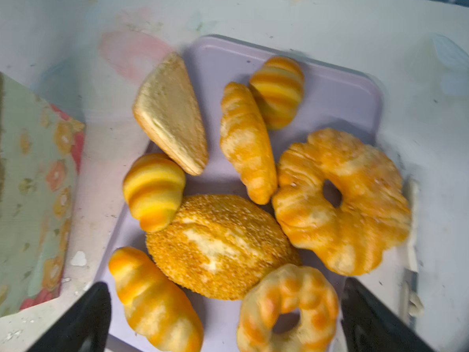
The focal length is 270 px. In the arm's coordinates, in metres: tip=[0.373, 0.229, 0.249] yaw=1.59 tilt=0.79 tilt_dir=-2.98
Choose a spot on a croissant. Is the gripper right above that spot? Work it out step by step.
Croissant: pixel (160, 315)
Going straight down, the gripper lands at: (243, 256)
Offset right in the image ~ -0.085 m
Offset up in the image ~ -0.052 m
Image right, in the arm's axes = (cos(yaw), sin(yaw)) = (cos(1.59), sin(1.59)) = (-0.019, 1.000)
Image up, in the arm's axes = (-sin(yaw), cos(yaw)) = (-1.000, -0.019)
Move = offset right * image right + offset up * image up = -0.085 * (-0.019, 1.000) + (-0.052) * (-1.000, -0.019) = (0.054, -0.084) m
Goal = tip + move = (0.373, 0.229) + (0.054, -0.084) = (0.427, 0.145) m
Length of the move = sqrt(0.054**2 + (-0.084)**2) = 0.100 m
Lined up (within 0.02 m)? 0.100 >= 0.02, so no
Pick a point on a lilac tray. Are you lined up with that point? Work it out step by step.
Lilac tray: pixel (342, 104)
Going straight down, the gripper lands at: (243, 256)
Offset right in the image ~ 0.130 m
Offset up in the image ~ 0.170 m
Image right, in the arm's axes = (cos(yaw), sin(yaw)) = (cos(1.59), sin(1.59)) = (-0.019, 1.000)
Image up, in the arm's axes = (-sin(yaw), cos(yaw)) = (-1.000, -0.019)
Move = offset right * image right + offset up * image up = 0.130 * (-0.019, 1.000) + 0.170 * (-1.000, -0.019) = (-0.172, 0.127) m
Goal = tip + move = (0.373, 0.229) + (-0.172, 0.127) = (0.201, 0.356) m
Length of the move = sqrt((-0.172)**2 + 0.127**2) = 0.214 m
Lined up (within 0.02 m)? 0.214 >= 0.02, so no
